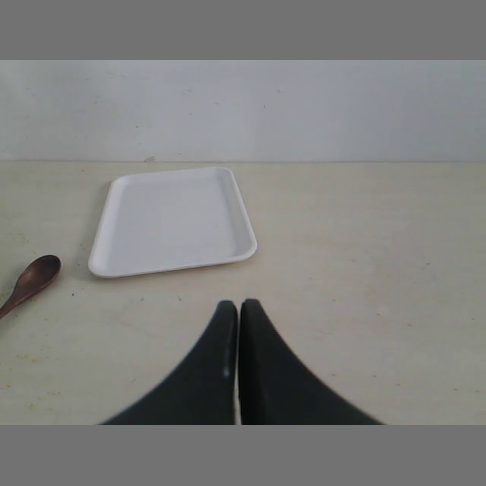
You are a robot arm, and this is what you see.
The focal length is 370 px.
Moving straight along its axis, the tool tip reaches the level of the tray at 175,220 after 15.3 inches.
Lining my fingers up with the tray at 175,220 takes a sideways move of 3.4 inches to the left.
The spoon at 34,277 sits 14.5 inches from the gripper's fingertips.
